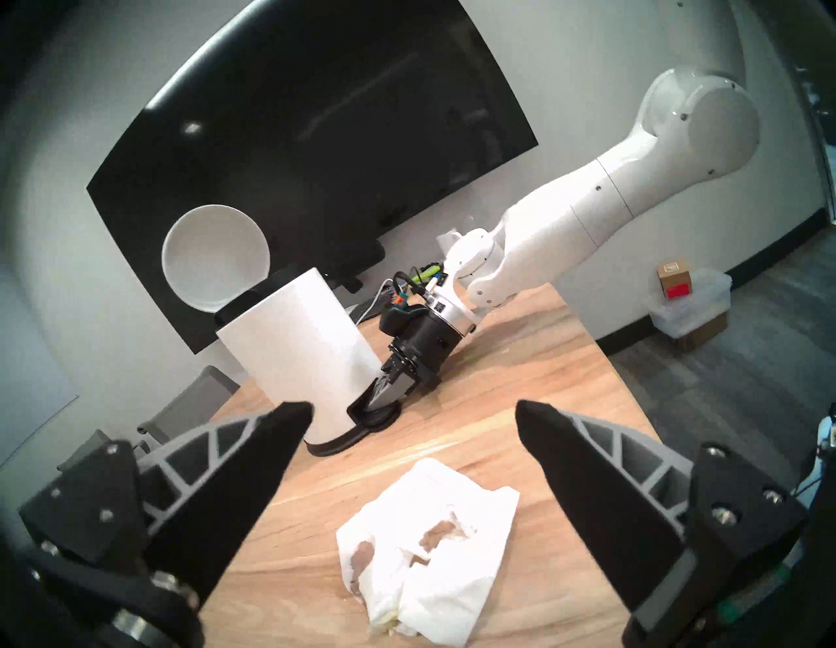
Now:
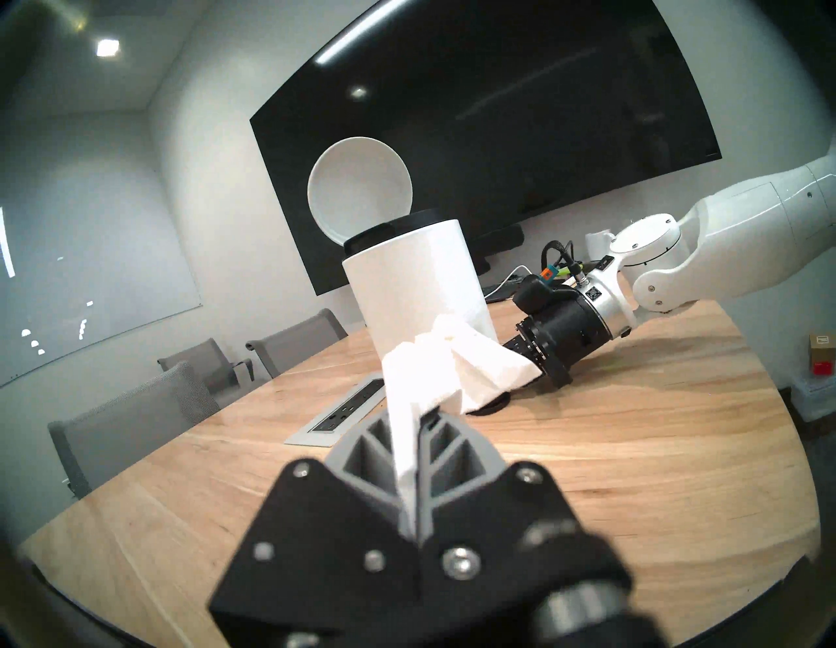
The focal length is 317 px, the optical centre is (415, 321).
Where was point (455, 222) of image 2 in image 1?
[315, 271]
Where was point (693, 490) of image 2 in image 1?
hidden
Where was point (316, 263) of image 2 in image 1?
[184, 320]
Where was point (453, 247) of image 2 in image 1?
[319, 295]
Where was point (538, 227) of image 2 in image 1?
[397, 237]
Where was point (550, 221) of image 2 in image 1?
[406, 229]
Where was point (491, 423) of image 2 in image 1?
[390, 435]
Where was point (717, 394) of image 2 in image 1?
[550, 360]
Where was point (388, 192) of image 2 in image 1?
[246, 255]
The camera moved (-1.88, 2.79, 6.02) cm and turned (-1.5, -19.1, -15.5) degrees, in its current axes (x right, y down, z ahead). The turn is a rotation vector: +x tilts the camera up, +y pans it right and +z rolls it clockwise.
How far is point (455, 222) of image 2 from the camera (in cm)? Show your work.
Same point in image 1: (315, 271)
Lens distortion: small
Without the rotation = (315, 271) rotated by (1.5, 19.1, 15.5) degrees = (440, 255)
Parallax in y = 255 - 222 = 33 px
Pixels from centre = 255 - 321 = -66 px
Depth = (focal length * move down - pixels from centre * move ahead) / parallax = (317 * 2.79 - (-66) * 6.02) / 33 = (884.43 - (-397.32)) / 33 = 1281.75 / 33 = 38.8 cm
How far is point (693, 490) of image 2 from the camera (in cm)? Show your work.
Same point in image 1: hidden, so can't triangulate
Depth: about 17.5 cm
